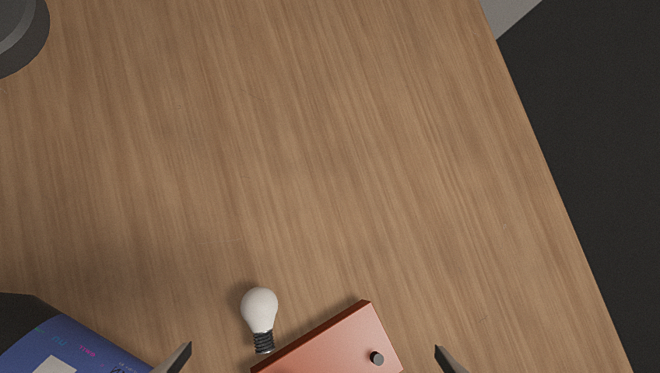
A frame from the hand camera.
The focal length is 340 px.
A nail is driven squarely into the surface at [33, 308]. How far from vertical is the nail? 76 deg
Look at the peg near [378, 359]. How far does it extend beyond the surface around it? 0.006 m
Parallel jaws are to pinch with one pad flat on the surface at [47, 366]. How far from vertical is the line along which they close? 39 deg
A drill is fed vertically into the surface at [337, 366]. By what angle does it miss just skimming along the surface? 90 deg
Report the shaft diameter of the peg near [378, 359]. 0.007 m
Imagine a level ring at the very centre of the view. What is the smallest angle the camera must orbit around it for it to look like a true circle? 21 deg
